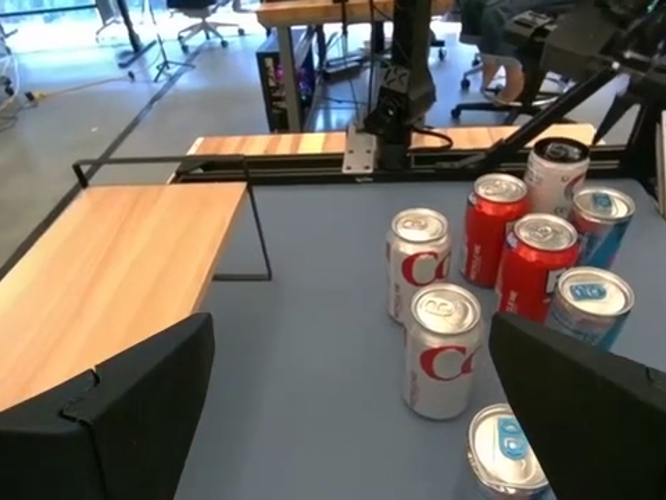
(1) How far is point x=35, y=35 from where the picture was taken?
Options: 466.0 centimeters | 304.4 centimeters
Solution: 466.0 centimeters
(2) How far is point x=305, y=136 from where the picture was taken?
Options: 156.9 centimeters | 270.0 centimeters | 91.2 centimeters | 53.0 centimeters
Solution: 91.2 centimeters
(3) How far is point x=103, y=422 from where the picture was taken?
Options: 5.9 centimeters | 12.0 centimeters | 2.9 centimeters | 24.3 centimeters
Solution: 5.9 centimeters
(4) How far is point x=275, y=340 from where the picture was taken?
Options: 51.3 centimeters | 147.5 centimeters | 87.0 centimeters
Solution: 51.3 centimeters
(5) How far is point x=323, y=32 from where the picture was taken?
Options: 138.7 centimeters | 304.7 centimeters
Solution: 304.7 centimeters
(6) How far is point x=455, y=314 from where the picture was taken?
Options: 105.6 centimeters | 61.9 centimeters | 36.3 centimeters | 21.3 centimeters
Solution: 36.3 centimeters
